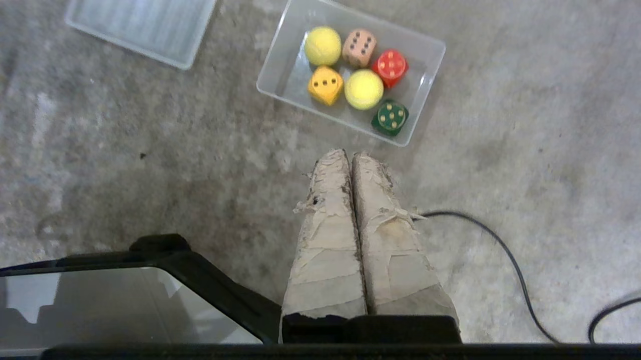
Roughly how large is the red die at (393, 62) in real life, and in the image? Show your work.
Actual size ≈ 5.1 cm
Opposite edges: (380, 77), (402, 54)
Size in pixels = √((402 - 380)² + (77 - 54)²) = 32 px
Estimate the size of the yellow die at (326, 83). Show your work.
Actual size ≈ 5.5 cm
Opposite edges: (318, 100), (333, 70)
Size in pixels = √((333 - 318)² + (100 - 70)²) = 34 px
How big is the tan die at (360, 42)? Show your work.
Actual size ≈ 5.9 cm
Opposite edges: (351, 64), (366, 30)
Size in pixels = √((366 - 351)² + (64 - 30)²) = 37 px
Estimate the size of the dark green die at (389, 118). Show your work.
Actual size ≈ 5.6 cm
Opposite edges: (381, 132), (399, 103)
Size in pixels = √((399 - 381)² + (132 - 103)²) = 34 px
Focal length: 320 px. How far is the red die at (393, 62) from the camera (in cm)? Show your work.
Depth = focal length · actual size / size in pixels = 320 · 5.1 / 32 = 51.0 cm
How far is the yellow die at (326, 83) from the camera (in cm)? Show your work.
Depth = focal length · actual size / size in pixels = 320 · 5.5 / 34 = 51.8 cm
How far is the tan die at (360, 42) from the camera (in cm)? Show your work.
Depth = focal length · actual size / size in pixels = 320 · 5.9 / 37 = 51.0 cm
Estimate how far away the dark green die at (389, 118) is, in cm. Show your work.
Depth = focal length · actual size / size in pixels = 320 · 5.6 / 34 = 52.7 cm
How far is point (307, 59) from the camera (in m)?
0.586
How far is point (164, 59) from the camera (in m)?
0.603
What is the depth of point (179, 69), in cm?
60.8
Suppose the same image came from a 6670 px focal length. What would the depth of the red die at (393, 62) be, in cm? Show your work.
Depth = focal length · actual size / size in pixels = 6670 · 5.1 / 32 = 1063.0 cm
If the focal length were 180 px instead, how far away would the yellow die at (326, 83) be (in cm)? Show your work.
Depth = focal length · actual size / size in pixels = 180 · 5.5 / 34 = 29.1 cm
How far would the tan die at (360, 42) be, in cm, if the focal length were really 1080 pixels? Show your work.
Depth = focal length · actual size / size in pixels = 1080 · 5.9 / 37 = 172.2 cm
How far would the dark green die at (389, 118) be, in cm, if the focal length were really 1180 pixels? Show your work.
Depth = focal length · actual size / size in pixels = 1180 · 5.6 / 34 = 194.4 cm
